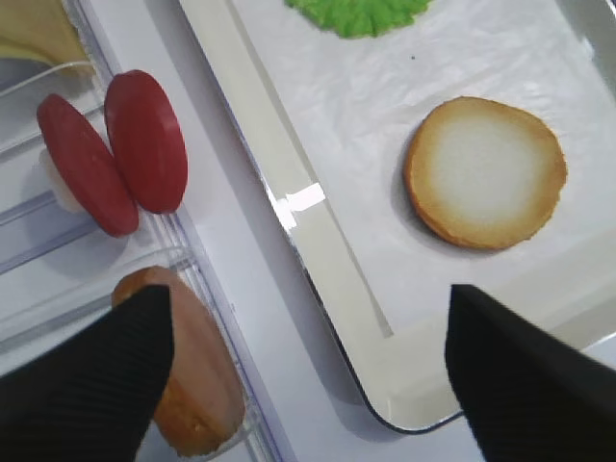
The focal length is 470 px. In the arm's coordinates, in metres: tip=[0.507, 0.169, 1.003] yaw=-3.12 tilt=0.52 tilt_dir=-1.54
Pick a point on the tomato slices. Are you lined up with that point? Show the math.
Tomato slices: pixel (120, 159)
Spot straight below the gripper: (311, 295)
Offset right in the picture: about -0.113 m
Offset up in the picture: about 0.082 m
Picture right, in the arm's axes = (cos(yaw), sin(yaw)) = (cos(-3.12), sin(-3.12)) = (-1.000, -0.022)
Picture up, in the arm's axes = (-sin(yaw), cos(yaw)) = (0.022, -1.000)
Move = offset right * picture right + offset up * picture up = -0.113 * (-1.000, -0.022) + 0.082 * (0.022, -1.000) = (0.115, -0.080) m
New position = tip + move = (0.507, 0.169) + (0.115, -0.080) = (0.622, 0.089) m
Length of the move = sqrt(0.115^2 + (-0.080)^2) = 0.140 m
Lined up (within 0.02 m)? 0.140 >= 0.02, so no
